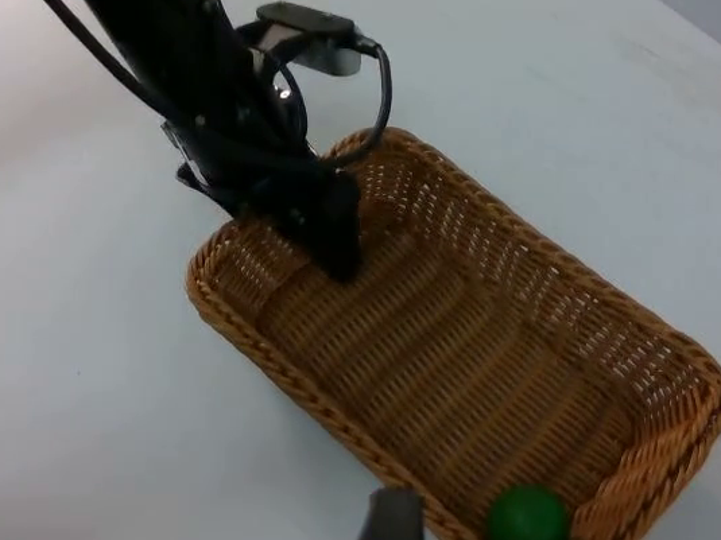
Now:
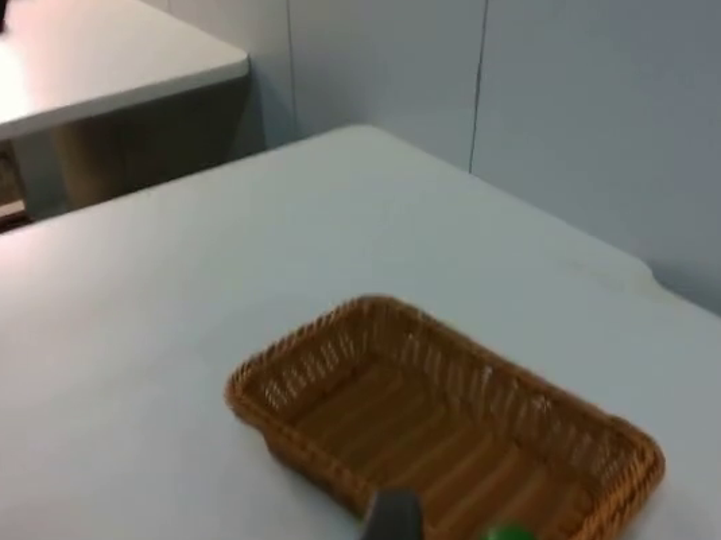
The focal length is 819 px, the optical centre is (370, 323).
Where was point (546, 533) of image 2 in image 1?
[572, 473]
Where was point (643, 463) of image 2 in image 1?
[705, 404]
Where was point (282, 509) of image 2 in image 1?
[260, 419]
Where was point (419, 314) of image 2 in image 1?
[439, 161]
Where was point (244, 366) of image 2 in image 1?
[212, 243]
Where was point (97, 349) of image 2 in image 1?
[32, 173]
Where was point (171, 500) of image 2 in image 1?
[128, 401]
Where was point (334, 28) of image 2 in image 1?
out of view
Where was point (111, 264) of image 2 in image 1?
[45, 38]
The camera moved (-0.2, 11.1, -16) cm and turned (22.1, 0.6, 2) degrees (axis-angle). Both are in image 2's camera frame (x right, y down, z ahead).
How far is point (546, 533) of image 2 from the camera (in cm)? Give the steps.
In image 1: (572, 473)
Lens distortion: small
Corrected for the turn = (572, 473) rotated by (-22.1, -0.6, -2) degrees = (607, 834)
Disparity in y = 834 - 533 = 301 px
Pixels from centre = 834 - 323 = 511 px
Depth = (focal length · move down - pixels from centre · move ahead) / disparity = (819 · 11.1 - 511 · (-16)) / 301 = (9090.9 - (-8176)) / 301 = 17266.9 / 301 = 57.4 cm
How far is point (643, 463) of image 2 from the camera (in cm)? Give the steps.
In image 1: (705, 404)
Lens distortion: small
Corrected for the turn = (705, 404) rotated by (-22.1, -0.6, -2) degrees = (744, 739)
Disparity in y = 739 - 463 = 276 px
Pixels from centre = 739 - 323 = 416 px
Depth = (focal length · move down - pixels from centre · move ahead) / disparity = (819 · 11.1 - 416 · (-16)) / 276 = (9090.9 - (-6656)) / 276 = 15746.9 / 276 = 57.1 cm
